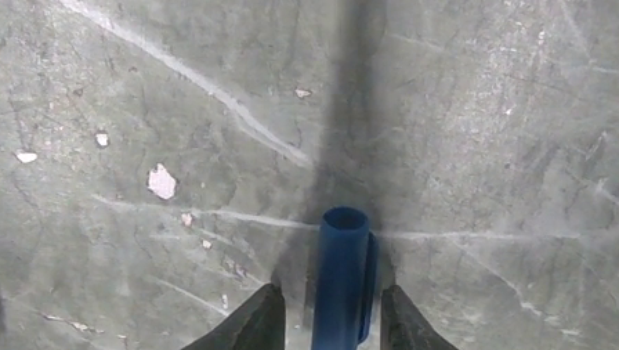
Estimate depth: the spot at pixel column 300, row 249.
(A) 14.2 cm (B) 7.5 cm (C) 27.1 cm (D) 51.8 cm
Answer: (A) 14.2 cm
Find the distance between the spot at pixel column 7, row 318 and the camera.
(A) 33.4 cm (B) 149.5 cm (C) 70.6 cm (D) 15.8 cm
Answer: (D) 15.8 cm
how far away is the spot at pixel column 442, row 260 from the camera in this shot
(A) 14.2 cm (B) 29.6 cm (C) 3.3 cm (D) 6.8 cm
Answer: (A) 14.2 cm
how far the spot at pixel column 442, row 260 from the spot at pixel column 300, row 249
(A) 3.5 cm (B) 1.7 cm
Answer: (A) 3.5 cm
What is the distance between the camera and the spot at pixel column 452, row 251?
(A) 14.0 cm (B) 8.9 cm (C) 22.1 cm (D) 5.6 cm
Answer: (A) 14.0 cm
